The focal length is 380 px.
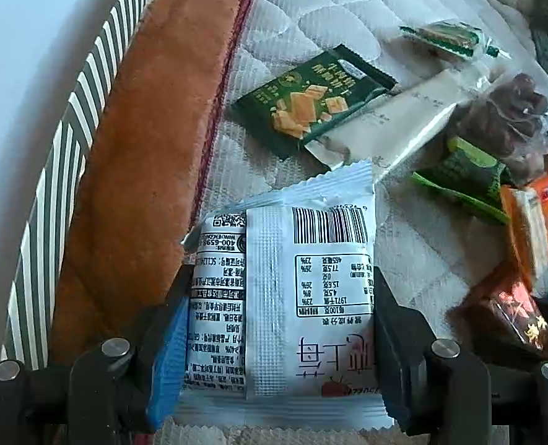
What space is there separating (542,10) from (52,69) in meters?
0.554

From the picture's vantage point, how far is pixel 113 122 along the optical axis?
0.563 feet

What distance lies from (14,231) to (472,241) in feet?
0.815

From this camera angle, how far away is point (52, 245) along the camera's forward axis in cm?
12.6

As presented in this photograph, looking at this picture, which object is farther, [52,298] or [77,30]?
[77,30]

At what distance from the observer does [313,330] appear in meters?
0.098

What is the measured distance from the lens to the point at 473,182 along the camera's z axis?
0.194 m

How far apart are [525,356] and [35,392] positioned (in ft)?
0.668

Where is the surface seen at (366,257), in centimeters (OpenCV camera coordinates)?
(2.6, 1.0, 10.4)

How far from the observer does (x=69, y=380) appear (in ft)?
0.235

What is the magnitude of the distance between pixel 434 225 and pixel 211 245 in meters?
0.155

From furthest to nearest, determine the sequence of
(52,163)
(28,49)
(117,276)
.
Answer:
1. (28,49)
2. (117,276)
3. (52,163)

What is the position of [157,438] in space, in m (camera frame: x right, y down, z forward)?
(-0.054, 0.103, 0.154)

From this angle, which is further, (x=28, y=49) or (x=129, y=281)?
(x=28, y=49)

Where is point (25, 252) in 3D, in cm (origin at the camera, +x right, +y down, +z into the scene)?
(-8.0, 1.1, 10.5)

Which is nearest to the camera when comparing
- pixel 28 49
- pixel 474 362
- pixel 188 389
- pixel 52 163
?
pixel 474 362

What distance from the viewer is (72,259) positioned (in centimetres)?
14.3

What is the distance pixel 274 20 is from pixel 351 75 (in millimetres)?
79

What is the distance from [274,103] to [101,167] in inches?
4.15

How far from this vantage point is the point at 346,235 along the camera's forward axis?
0.348 ft

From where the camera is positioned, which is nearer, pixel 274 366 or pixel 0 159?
pixel 274 366

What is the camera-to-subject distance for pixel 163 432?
0.155 metres

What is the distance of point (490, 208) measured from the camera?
19.0 centimetres
